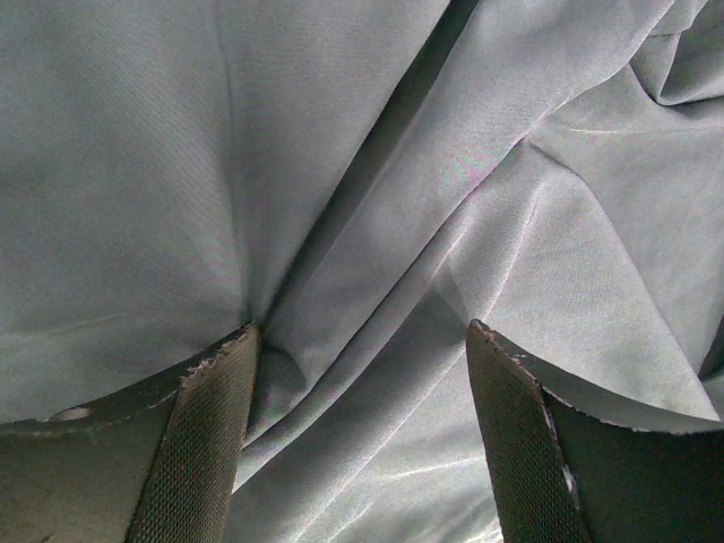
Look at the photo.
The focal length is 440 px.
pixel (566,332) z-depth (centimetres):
18.0
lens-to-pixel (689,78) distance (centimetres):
15.2
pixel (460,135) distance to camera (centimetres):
12.4
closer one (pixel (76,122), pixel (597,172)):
pixel (76,122)
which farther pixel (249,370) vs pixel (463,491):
pixel (463,491)
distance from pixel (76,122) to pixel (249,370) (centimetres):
7.9
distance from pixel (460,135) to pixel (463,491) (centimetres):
15.9
